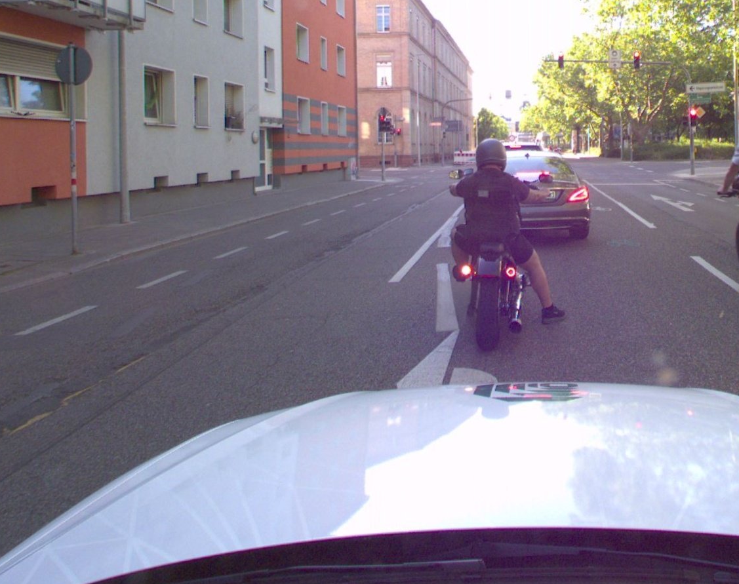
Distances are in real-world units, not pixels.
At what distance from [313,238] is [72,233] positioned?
4.59 metres

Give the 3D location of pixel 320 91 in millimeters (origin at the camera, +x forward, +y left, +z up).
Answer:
(26342, 1966, 8115)

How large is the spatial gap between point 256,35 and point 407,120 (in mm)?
28479

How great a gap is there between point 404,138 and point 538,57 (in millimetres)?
30564

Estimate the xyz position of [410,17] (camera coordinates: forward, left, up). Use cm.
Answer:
(4694, -297, 2075)

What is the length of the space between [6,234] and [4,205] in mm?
529

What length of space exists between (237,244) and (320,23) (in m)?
17.2

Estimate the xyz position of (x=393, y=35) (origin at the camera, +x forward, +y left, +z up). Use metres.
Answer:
(46.40, -1.68, 18.93)

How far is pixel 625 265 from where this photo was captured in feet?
24.7

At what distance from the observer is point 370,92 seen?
47812 mm

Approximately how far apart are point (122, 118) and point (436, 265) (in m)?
8.80

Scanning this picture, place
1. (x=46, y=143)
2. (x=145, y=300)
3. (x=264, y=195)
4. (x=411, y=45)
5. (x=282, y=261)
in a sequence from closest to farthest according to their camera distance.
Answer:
1. (x=145, y=300)
2. (x=282, y=261)
3. (x=46, y=143)
4. (x=264, y=195)
5. (x=411, y=45)

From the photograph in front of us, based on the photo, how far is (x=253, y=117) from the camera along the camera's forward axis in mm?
20453

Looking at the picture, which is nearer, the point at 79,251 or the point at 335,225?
the point at 79,251

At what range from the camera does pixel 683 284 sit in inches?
258

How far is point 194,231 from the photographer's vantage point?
1350cm

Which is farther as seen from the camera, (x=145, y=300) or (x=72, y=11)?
(x=72, y=11)

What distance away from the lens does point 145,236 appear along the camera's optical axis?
1292cm

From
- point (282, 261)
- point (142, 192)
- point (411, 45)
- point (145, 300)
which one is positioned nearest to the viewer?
point (145, 300)

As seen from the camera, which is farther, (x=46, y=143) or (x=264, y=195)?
(x=264, y=195)

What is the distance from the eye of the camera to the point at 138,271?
9.70 m

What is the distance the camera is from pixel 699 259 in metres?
7.68

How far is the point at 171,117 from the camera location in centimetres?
1638
